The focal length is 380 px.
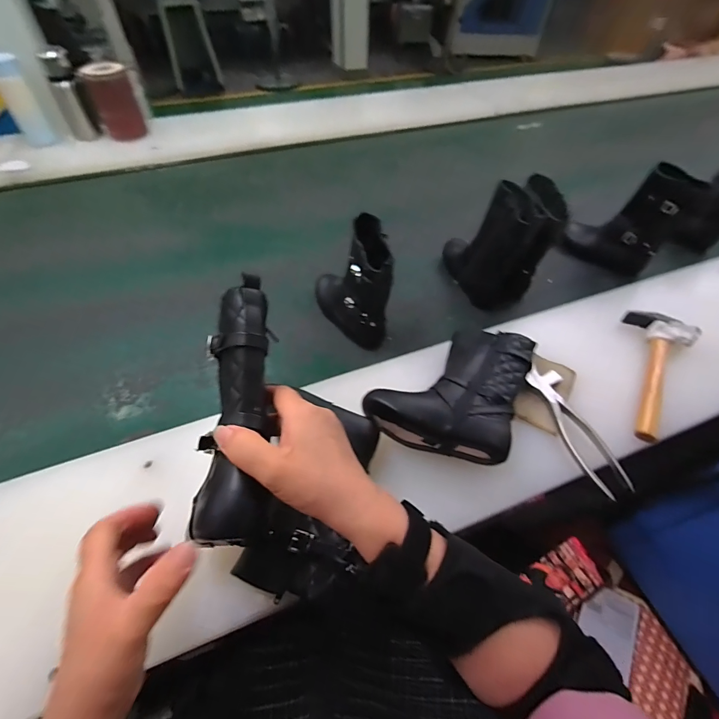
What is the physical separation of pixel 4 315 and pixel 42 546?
2.003 ft

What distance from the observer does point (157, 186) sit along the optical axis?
0.95 meters

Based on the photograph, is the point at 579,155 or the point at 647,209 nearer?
the point at 647,209

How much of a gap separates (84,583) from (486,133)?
146.9 cm

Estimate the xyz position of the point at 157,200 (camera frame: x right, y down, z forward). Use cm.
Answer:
(-49.0, -38.6, 91.5)

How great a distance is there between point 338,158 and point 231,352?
0.87 metres

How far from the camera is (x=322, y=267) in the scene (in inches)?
30.67

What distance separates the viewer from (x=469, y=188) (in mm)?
1000

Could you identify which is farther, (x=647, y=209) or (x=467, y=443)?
(x=647, y=209)

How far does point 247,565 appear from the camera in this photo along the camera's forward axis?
1.186 ft

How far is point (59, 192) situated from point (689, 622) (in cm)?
141.8

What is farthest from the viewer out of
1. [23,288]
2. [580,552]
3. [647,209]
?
[23,288]

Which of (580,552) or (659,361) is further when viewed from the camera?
(580,552)

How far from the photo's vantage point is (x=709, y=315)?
72.9 cm

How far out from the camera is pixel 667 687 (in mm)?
512

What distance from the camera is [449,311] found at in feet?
2.29

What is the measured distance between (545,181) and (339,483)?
1.873ft

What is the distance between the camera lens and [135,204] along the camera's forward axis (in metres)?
0.90

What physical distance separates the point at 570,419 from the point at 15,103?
1464 mm

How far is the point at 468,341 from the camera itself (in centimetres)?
55.1

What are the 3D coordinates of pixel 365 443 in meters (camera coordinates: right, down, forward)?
(0.007, 0.097, 0.435)

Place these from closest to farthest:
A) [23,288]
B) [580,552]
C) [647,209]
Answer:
[580,552] < [647,209] < [23,288]

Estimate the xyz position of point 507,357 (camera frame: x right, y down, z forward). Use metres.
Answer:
(0.199, -0.003, 0.507)
